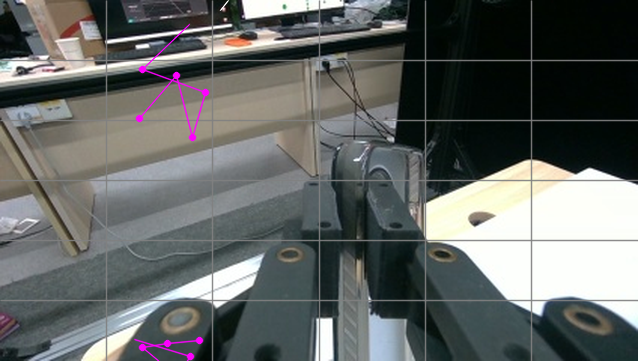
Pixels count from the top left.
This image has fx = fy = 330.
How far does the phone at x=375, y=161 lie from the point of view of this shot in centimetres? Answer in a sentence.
It's 11 centimeters away.
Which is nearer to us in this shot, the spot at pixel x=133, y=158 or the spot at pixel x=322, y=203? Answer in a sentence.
The spot at pixel x=322, y=203 is closer.
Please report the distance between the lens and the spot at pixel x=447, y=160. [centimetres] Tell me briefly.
153 centimeters, roughly.
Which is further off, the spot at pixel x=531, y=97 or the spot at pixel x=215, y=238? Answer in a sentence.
I'd go with the spot at pixel x=215, y=238.
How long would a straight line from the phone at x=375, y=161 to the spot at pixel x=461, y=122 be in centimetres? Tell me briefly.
Close to 149 centimeters.
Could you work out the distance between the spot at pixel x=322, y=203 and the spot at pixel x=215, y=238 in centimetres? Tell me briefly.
152 centimeters or so.
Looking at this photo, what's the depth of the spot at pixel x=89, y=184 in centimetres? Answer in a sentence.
Its depth is about 190 centimeters.
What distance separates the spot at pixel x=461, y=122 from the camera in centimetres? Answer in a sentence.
I'd say 144 centimeters.
